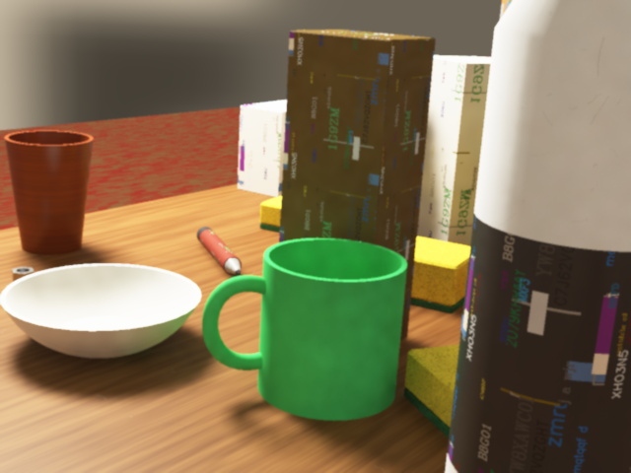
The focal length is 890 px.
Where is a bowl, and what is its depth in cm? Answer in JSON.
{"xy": [101, 307], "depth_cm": 65.4}
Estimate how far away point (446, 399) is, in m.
0.51
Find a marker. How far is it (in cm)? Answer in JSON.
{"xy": [219, 251], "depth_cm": 78.6}
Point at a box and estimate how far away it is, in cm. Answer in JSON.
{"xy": [356, 140], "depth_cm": 57.1}
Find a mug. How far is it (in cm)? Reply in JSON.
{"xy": [320, 327], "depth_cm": 50.9}
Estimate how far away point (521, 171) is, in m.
0.35
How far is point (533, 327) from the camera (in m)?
0.35
